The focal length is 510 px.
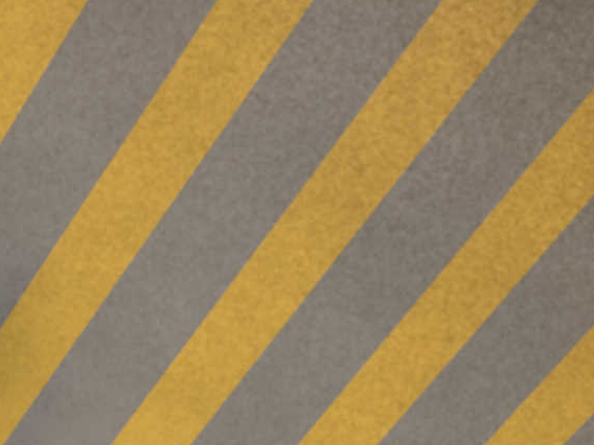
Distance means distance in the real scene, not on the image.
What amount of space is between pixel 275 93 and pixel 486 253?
3.05 inches

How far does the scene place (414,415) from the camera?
16.5cm

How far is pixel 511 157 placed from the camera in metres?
0.148

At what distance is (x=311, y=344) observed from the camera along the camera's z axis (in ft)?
0.520

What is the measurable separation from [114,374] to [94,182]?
0.198 feet

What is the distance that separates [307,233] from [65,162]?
0.237ft

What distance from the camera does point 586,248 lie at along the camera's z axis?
0.155m

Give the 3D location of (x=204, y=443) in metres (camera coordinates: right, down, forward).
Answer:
(-0.030, 0.071, 0.165)

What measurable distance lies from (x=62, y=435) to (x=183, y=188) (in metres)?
0.090

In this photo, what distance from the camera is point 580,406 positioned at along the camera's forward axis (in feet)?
0.543

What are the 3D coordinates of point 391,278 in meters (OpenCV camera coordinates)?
(0.028, 0.017, 0.155)

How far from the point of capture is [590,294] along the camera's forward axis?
0.517 feet

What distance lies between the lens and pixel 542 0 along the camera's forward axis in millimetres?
140

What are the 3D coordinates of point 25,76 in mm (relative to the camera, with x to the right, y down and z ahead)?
(-75, -40, 139)

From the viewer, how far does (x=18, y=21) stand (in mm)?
136

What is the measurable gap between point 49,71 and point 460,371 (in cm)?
14.9

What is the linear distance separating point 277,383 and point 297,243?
0.046m

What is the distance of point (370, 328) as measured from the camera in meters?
0.158
